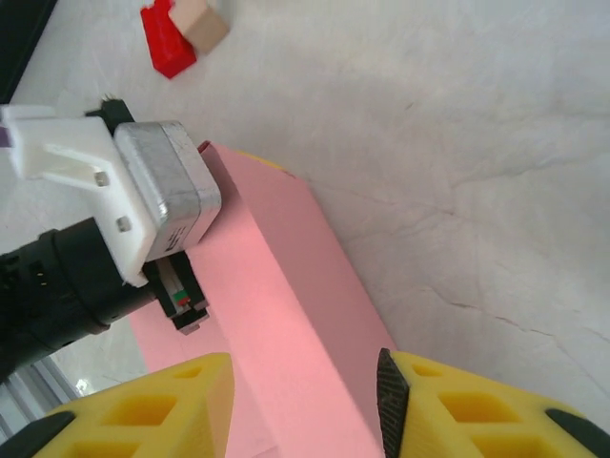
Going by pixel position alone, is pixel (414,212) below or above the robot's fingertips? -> above
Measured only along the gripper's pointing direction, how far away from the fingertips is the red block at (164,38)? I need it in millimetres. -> 281 mm
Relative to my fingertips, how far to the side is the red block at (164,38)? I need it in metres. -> 0.117 m left
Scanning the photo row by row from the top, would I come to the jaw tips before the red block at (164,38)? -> no
